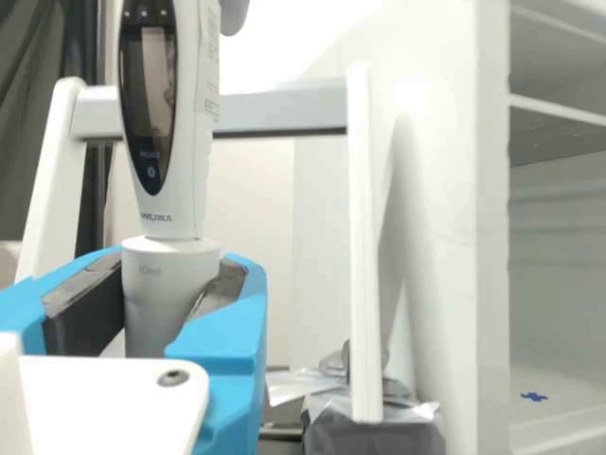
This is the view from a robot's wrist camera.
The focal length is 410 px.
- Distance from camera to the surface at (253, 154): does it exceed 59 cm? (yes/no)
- Yes
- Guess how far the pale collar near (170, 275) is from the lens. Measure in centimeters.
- I'd say 11.0 cm.
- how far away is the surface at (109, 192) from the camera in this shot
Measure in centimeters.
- Estimated at 126.7 cm.
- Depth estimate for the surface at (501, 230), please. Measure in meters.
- It's roughly 0.308 m from the lens.
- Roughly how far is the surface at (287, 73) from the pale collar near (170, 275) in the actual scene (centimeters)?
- They're about 118.5 cm apart.
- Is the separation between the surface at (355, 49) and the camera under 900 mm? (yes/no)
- Yes
